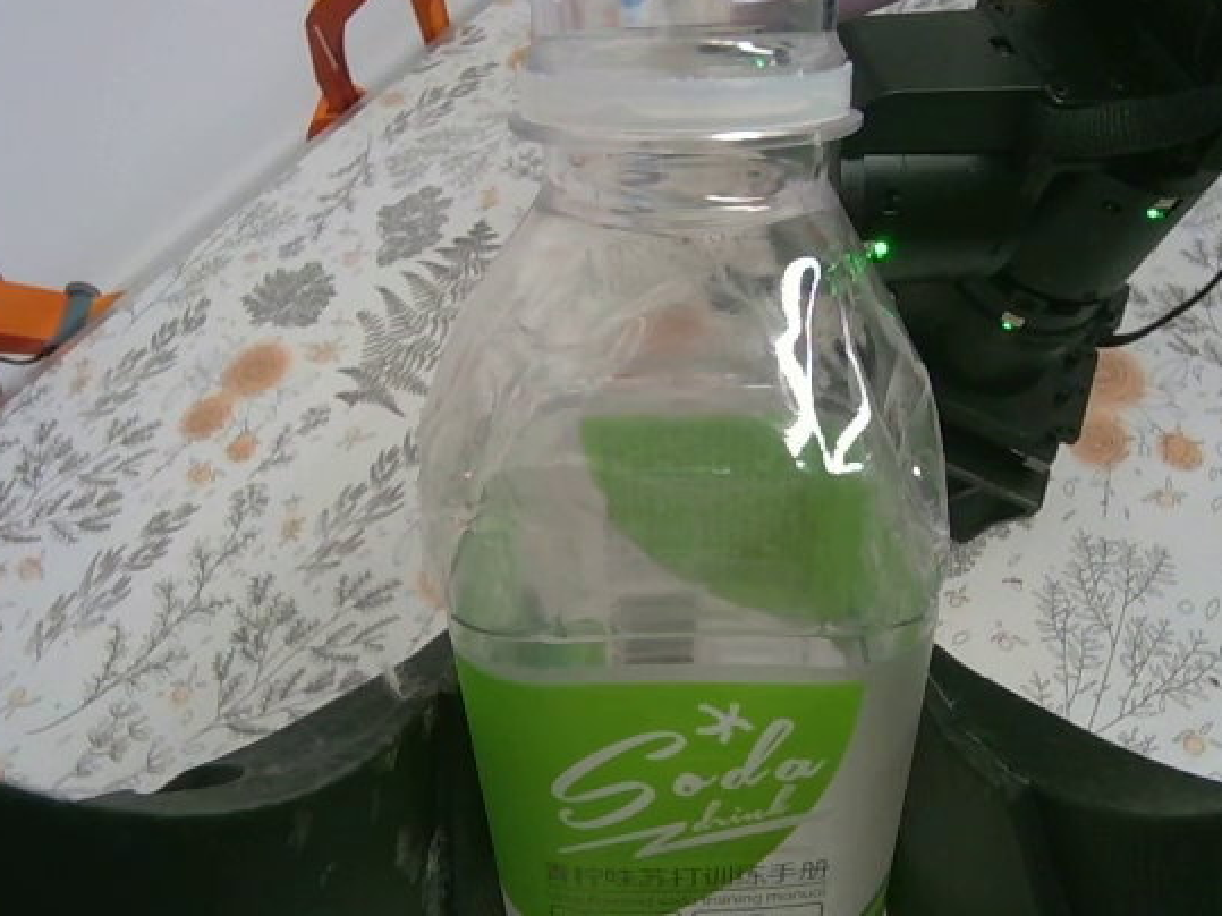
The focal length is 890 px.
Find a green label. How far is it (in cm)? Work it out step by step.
Position in the image: (645, 792)
Edges: (484, 795), (819, 812)
Size in pixels = √((819 - 484)² + (812 - 795)²) = 335 px
Physical size ≈ 3.7 cm
Distance = focal length · physical size / size in pixels = 890 · 3.7 / 335 = 9.8 cm
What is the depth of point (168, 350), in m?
0.556
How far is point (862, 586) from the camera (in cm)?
8.6
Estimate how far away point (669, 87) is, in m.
0.074
